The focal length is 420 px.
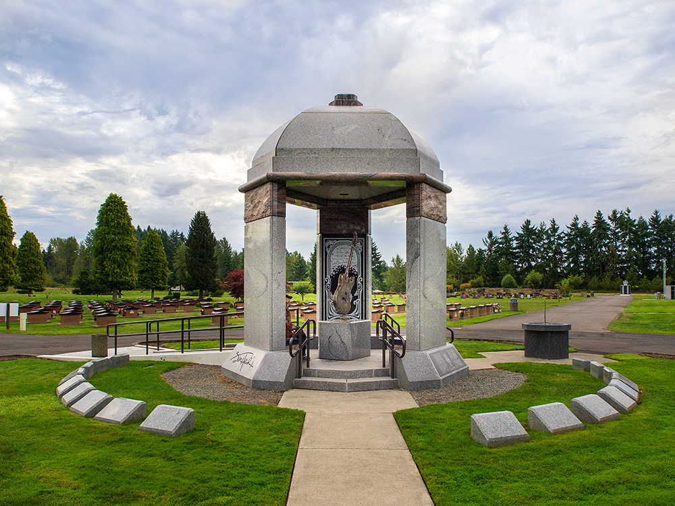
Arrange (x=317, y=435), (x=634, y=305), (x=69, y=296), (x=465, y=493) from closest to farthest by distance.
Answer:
(x=465, y=493) → (x=317, y=435) → (x=634, y=305) → (x=69, y=296)

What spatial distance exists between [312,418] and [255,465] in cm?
159

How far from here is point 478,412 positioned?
5965 millimetres

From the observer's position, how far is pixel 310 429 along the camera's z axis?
5.33 metres

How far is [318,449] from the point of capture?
4688mm

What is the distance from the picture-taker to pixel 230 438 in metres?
4.93

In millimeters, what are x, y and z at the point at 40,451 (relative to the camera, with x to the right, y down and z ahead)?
(-3217, 2151, 4547)

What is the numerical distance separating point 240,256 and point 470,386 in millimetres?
61041

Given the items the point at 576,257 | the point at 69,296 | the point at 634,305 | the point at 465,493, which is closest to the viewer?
the point at 465,493

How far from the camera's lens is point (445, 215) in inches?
353

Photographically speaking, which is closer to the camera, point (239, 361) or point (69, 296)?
point (239, 361)

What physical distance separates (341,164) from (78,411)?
580cm

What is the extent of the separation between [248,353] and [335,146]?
4.38 metres

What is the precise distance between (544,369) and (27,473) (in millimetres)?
9133

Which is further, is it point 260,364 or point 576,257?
point 576,257

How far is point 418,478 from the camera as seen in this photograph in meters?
4.01

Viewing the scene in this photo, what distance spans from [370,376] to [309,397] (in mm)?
1342

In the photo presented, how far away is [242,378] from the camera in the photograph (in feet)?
25.7

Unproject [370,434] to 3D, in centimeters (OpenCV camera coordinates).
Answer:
(41, 223, 517)

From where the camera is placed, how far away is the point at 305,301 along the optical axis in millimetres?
37625

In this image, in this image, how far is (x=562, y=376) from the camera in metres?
8.43

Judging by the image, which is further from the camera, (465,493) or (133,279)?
(133,279)

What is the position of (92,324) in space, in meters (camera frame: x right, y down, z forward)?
(-12.14, 3.57, 20.84)
